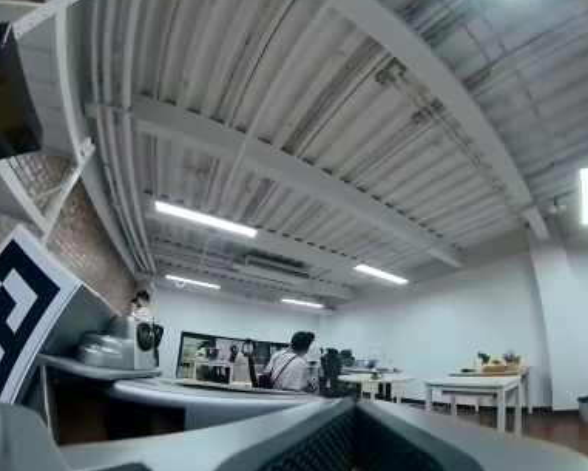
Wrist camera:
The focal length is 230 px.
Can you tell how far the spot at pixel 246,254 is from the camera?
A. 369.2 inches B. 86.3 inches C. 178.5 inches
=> C.
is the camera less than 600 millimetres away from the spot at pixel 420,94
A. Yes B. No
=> B.
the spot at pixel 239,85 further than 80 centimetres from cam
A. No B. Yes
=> B.
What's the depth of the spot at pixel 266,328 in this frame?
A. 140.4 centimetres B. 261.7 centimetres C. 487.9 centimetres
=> C.
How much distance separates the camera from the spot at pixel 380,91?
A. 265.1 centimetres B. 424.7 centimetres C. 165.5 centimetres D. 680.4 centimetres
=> C.
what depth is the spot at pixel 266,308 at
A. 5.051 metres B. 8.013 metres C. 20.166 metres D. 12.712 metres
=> A.
